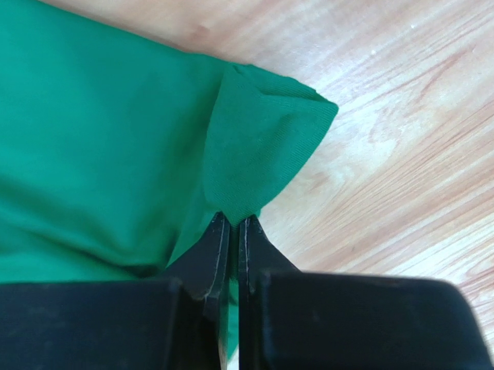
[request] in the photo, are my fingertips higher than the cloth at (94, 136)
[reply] No.
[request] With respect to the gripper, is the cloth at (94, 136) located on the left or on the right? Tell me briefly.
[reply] Easy: left.
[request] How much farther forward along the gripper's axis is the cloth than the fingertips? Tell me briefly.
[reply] About 36 mm, forward only.
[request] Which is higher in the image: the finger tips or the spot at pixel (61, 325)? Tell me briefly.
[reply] The finger tips are higher in the image.
